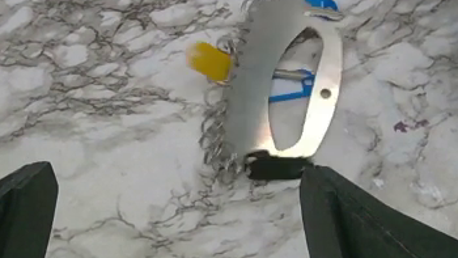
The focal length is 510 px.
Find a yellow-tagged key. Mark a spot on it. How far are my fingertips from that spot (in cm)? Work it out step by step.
Where the fingertips would meet: at (177, 177), depth ~ 14.9 cm
Yellow-tagged key: at (206, 59), depth ~ 41.1 cm
Ahead = object depth - fingertip depth = 41.1 - 14.9 = 26.2 cm
Right of the fingertips ~ 1.1 cm
Down from the fingertips ~ -6.1 cm
Distance = sqrt(ahead**2 + right**2 + down**2) = sqrt(26.2**2 + 1.1**2 + (-6.1)**2) = 26.9 cm
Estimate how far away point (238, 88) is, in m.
0.40
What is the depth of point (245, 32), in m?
0.42
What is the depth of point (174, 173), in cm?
38.2
